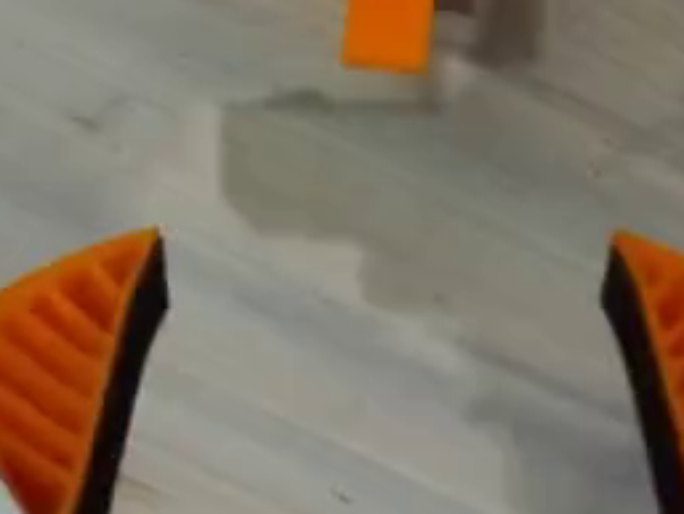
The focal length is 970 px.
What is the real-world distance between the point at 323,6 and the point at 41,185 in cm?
11.6

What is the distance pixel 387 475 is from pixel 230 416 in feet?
0.208

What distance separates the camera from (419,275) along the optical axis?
337 millimetres

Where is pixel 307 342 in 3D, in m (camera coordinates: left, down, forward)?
(0.012, 0.030, 0.351)

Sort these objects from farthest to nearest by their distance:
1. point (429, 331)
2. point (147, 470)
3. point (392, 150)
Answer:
point (147, 470) → point (429, 331) → point (392, 150)

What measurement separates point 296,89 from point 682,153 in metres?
0.126

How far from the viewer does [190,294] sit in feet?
1.140

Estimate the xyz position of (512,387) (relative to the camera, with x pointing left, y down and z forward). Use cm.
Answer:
(-6.1, 4.7, 35.3)

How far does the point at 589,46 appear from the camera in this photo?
0.299 m

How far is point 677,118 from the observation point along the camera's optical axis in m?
0.307

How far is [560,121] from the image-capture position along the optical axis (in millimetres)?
310

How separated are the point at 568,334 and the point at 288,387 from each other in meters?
0.102

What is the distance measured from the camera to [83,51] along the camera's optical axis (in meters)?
0.313

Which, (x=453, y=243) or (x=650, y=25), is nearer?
(x=650, y=25)

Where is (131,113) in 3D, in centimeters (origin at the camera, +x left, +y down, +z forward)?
(6.9, -4.8, 32.0)

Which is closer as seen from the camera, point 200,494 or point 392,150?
point 392,150

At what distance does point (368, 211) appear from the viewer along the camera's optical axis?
0.328m

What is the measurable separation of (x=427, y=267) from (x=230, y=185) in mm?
73

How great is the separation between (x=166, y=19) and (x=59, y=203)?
76 millimetres

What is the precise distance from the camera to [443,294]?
339mm

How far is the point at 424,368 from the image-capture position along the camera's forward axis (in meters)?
0.352

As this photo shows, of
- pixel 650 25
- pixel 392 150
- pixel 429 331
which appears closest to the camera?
pixel 650 25

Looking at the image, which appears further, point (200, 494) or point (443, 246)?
point (200, 494)
